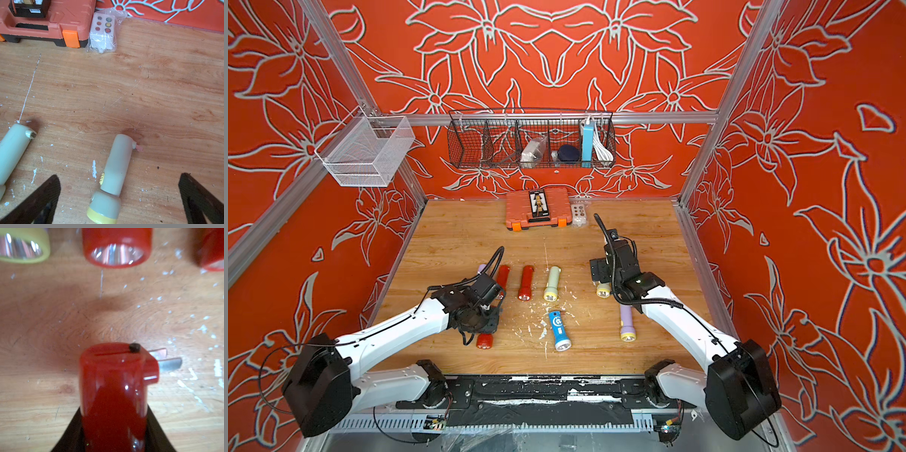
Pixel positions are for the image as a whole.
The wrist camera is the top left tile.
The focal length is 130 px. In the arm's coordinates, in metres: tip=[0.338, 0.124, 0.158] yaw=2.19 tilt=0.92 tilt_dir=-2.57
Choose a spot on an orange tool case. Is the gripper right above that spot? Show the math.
Orange tool case: at (37, 25)
Where the gripper would land: (116, 177)
Error right in the picture ≈ -0.199 m
Error up in the picture ≈ 0.306 m
Picture right, in the arm's axes = (cos(yaw), sin(yaw)) = (cos(2.19), sin(2.19)) = (-0.580, 0.814)
Picture up, in the arm's axes = (-sin(yaw), cos(yaw)) = (-0.814, -0.580)
Move = error right * picture right + error up * picture up = -0.199 * (-0.580, 0.814) + 0.306 * (-0.814, -0.580) = (-0.134, -0.339) m
New position = tip + move = (0.338, 0.124) + (-0.134, -0.339) = (0.204, -0.215) m
Distance to move = sqrt((-0.134)^2 + (-0.339)^2) = 0.365 m
Lined up (within 0.02 m)? 0.365 >= 0.02, so no
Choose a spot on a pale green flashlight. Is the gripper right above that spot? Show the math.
Pale green flashlight: at (2, 164)
Where the gripper would land: (116, 177)
Error right in the picture ≈ -0.177 m
Error up in the picture ≈ 0.014 m
Picture right, in the arm's axes = (cos(yaw), sin(yaw)) = (cos(2.19), sin(2.19)) = (-0.580, 0.814)
Picture up, in the arm's axes = (-sin(yaw), cos(yaw)) = (-0.814, -0.580)
Move = error right * picture right + error up * picture up = -0.177 * (-0.580, 0.814) + 0.014 * (-0.814, -0.580) = (0.091, -0.152) m
New position = tip + move = (0.338, 0.124) + (0.091, -0.152) = (0.429, -0.028) m
Distance to move = sqrt(0.091^2 + (-0.152)^2) = 0.177 m
Lined up (within 0.02 m)? 0.177 >= 0.02, so no
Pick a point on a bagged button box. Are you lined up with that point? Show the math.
Bagged button box: at (103, 33)
Where the gripper would land: (116, 177)
Error right in the picture ≈ -0.039 m
Error up in the picture ≈ 0.295 m
Picture right, in the arm's axes = (cos(yaw), sin(yaw)) = (cos(2.19), sin(2.19)) = (-0.580, 0.814)
Picture up, in the arm's axes = (-sin(yaw), cos(yaw)) = (-0.814, -0.580)
Move = error right * picture right + error up * picture up = -0.039 * (-0.580, 0.814) + 0.295 * (-0.814, -0.580) = (-0.218, -0.203) m
New position = tip + move = (0.338, 0.124) + (-0.218, -0.203) = (0.120, -0.079) m
Distance to move = sqrt((-0.218)^2 + (-0.203)^2) = 0.298 m
Lined up (within 0.02 m)? 0.298 >= 0.02, so no
